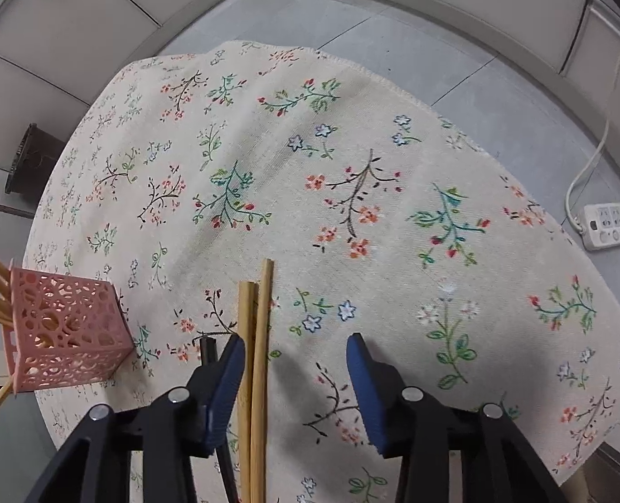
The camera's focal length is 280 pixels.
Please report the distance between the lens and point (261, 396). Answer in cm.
Estimated at 13.8 cm.
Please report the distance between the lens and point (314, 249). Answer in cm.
Estimated at 14.7 cm.
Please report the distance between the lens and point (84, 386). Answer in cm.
Estimated at 19.8 cm.
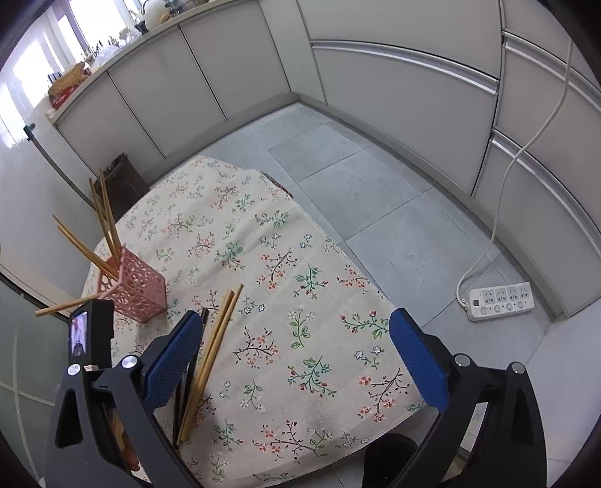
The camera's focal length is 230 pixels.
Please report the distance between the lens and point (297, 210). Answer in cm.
Estimated at 33.8 cm.
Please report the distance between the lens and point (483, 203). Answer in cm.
Estimated at 43.3 cm.
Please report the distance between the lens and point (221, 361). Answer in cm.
Estimated at 25.2 cm.
